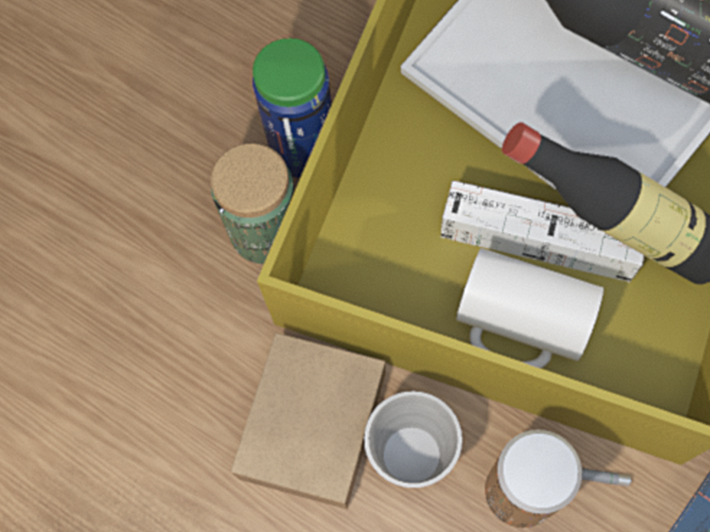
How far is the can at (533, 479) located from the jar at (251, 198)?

~33.4 centimeters.

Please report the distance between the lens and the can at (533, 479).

~72.8 centimeters.

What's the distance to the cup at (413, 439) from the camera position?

~86.2 centimeters.

